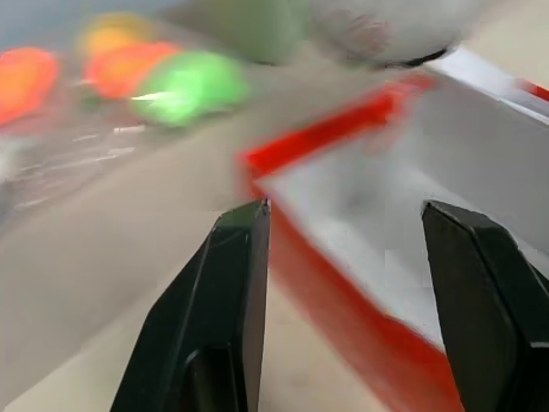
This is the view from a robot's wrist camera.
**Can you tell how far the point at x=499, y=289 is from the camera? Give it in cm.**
6.5 cm from the camera.

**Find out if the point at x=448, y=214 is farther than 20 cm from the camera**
no

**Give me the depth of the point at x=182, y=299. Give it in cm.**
The point at x=182, y=299 sits about 6.8 cm away.

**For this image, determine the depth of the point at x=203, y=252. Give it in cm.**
That's 7.5 cm.

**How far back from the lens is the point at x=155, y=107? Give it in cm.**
Roughly 39.8 cm from the viewpoint.

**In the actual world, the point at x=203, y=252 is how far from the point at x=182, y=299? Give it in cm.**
Best guess: 0.9 cm.

